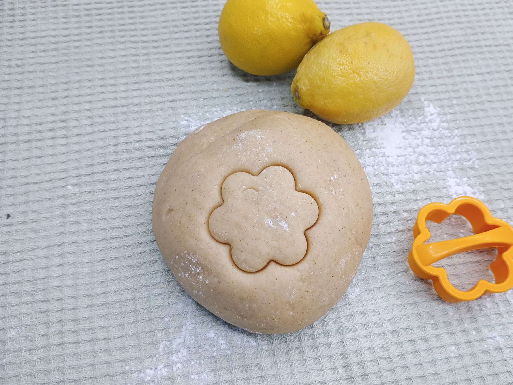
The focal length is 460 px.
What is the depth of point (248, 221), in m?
0.239
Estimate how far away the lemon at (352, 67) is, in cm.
29.9
